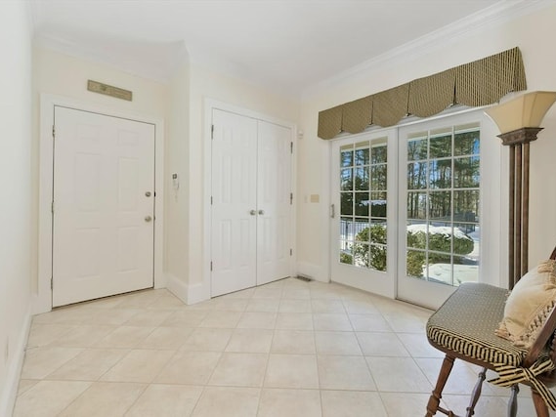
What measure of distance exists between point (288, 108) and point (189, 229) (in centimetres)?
208

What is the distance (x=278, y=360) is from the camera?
175 cm

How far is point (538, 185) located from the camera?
1.87m

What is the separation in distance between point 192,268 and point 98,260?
991 millimetres

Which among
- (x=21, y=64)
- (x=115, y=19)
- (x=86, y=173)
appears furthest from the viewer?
(x=86, y=173)

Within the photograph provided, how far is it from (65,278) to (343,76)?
11.9 ft

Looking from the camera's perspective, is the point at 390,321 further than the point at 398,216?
No

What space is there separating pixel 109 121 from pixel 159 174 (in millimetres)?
717

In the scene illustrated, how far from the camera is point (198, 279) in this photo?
2.84 metres

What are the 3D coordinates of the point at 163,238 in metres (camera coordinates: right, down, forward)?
(-1.36, 0.36, 3.27)

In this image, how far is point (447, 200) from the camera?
2430 millimetres

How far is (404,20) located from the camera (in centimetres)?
222

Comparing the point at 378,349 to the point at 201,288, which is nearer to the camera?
the point at 378,349

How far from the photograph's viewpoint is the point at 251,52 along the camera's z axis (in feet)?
9.02

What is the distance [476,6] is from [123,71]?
336 centimetres

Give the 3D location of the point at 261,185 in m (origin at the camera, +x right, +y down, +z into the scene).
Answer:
(-0.20, -0.29, 3.36)

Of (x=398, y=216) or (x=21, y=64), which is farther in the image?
(x=398, y=216)

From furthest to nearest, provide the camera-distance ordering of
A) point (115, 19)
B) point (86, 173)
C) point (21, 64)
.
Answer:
1. point (86, 173)
2. point (115, 19)
3. point (21, 64)

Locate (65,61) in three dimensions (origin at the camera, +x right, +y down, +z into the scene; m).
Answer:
(-2.03, -1.42, 2.65)

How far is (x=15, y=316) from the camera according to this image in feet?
5.51

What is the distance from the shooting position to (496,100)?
2.02m

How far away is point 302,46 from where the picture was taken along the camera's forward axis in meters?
2.63

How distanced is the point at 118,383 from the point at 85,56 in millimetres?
2941
